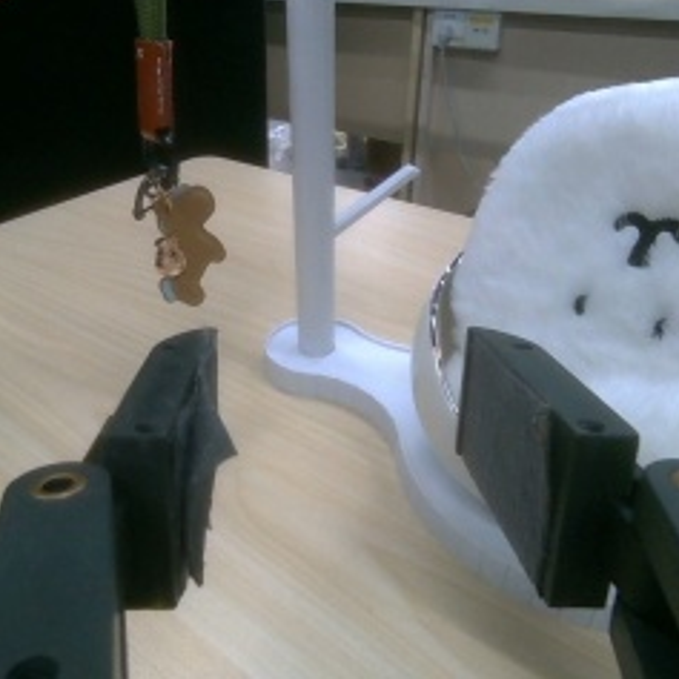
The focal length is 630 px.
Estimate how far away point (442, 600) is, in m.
0.225
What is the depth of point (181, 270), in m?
0.284
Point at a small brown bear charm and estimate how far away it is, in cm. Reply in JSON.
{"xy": [187, 244], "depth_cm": 28.1}
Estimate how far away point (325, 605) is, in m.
0.225
